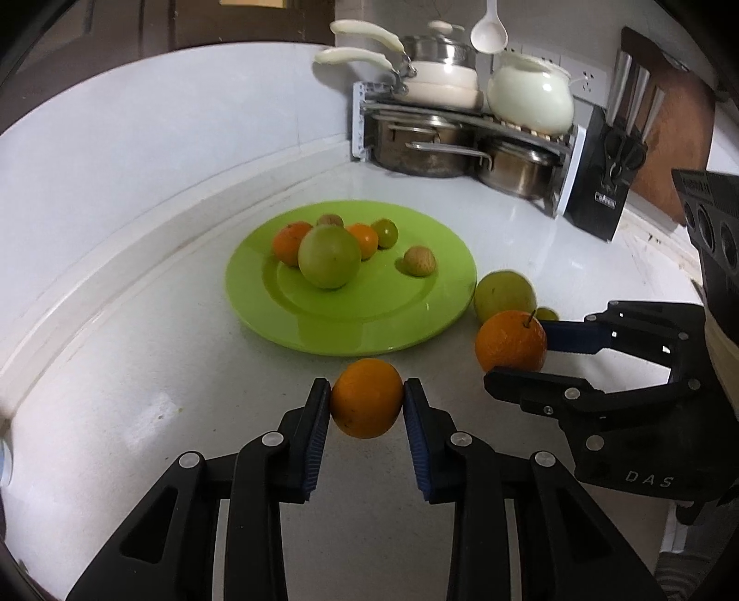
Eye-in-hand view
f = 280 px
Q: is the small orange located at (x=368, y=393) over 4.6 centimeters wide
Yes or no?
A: No.
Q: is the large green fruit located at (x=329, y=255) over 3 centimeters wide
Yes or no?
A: Yes.
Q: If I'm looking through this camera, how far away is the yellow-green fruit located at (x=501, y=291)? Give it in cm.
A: Its depth is about 17.9 centimeters.
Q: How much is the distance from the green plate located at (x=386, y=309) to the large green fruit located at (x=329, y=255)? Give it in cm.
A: 5.9 centimeters
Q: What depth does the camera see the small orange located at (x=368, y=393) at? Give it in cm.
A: The small orange located at (x=368, y=393) sits about 10.7 centimeters away.
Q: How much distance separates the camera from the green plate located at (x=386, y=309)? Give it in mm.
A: Approximately 215 millimeters.
